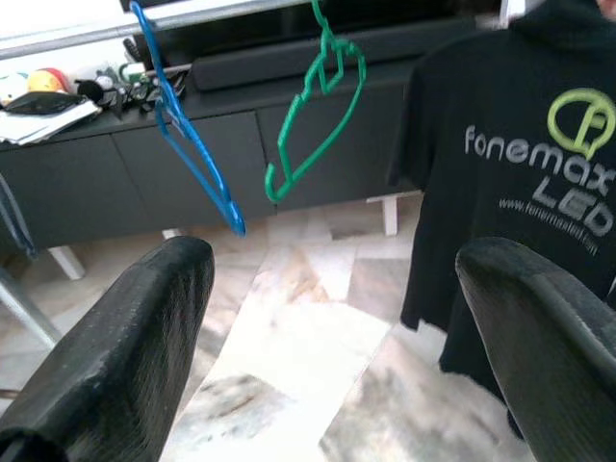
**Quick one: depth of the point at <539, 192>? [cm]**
It's about 49.4 centimeters away.

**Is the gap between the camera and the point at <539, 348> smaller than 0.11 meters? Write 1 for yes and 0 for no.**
1

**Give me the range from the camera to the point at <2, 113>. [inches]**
Somewhere near 40.7 inches.

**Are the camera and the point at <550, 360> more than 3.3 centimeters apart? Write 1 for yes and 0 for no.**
1

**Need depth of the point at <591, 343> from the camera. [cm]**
Looks like 6.1 centimeters.

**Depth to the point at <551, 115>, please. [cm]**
Somewhere near 44.1 centimeters.

